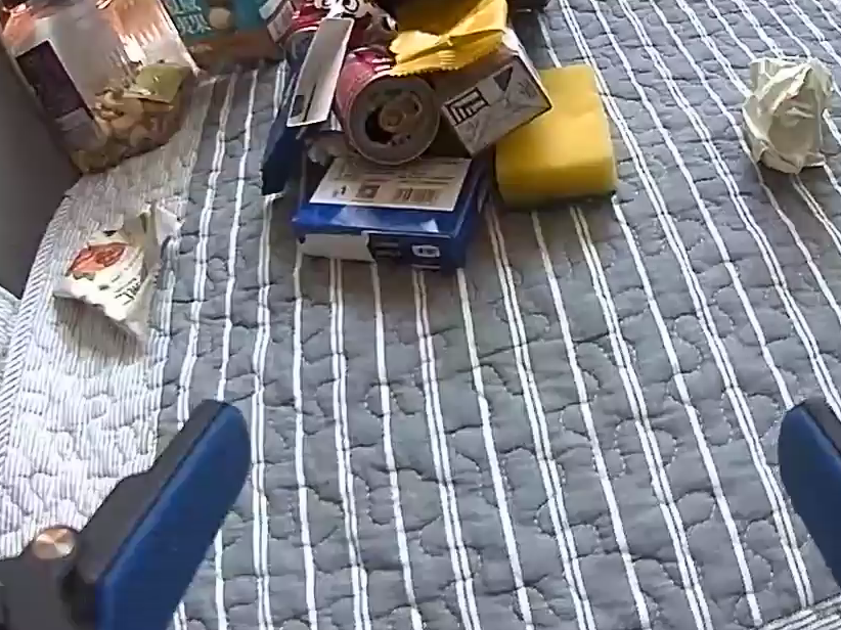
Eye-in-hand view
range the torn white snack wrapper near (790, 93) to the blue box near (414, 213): 19 cm
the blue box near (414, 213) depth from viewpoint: 30 cm
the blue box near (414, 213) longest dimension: 10 cm
